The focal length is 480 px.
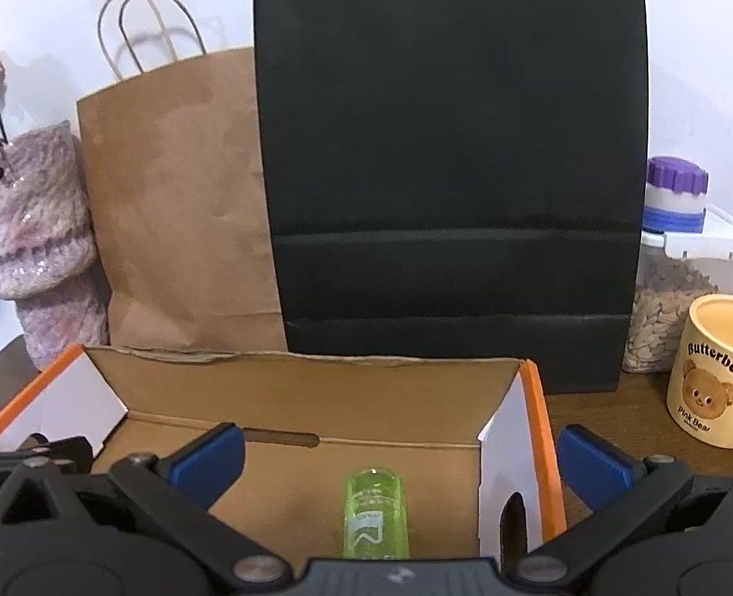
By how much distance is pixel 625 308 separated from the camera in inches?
12.08

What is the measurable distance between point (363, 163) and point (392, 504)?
20.4cm

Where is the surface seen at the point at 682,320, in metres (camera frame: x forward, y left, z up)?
(0.314, -0.244, -0.016)

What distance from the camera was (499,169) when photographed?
28.6 cm

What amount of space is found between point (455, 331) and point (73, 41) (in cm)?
48.1

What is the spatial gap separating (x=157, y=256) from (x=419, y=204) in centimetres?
23.8

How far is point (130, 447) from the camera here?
322 mm

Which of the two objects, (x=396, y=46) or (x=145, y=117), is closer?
(x=396, y=46)

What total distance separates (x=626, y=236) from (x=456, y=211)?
4.61 inches

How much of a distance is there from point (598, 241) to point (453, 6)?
0.586 ft

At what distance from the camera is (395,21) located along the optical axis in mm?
260

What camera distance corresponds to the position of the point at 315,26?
268 mm

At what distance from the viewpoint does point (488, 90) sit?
0.27 meters

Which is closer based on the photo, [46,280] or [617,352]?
[617,352]

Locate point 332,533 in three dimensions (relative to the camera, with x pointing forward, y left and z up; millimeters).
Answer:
(248, 21, -132)

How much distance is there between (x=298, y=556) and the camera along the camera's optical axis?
0.769ft

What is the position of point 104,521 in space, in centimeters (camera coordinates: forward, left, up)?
(7.6, 5.2, -4.2)

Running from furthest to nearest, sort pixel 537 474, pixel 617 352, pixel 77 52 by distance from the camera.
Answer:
1. pixel 77 52
2. pixel 617 352
3. pixel 537 474

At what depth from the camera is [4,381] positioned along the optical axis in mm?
420

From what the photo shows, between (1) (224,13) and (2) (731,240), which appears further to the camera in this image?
(1) (224,13)

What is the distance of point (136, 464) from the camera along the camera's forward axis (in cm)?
8.4

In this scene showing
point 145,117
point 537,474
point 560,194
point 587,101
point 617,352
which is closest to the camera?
point 537,474

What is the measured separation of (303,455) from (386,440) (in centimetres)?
5.7
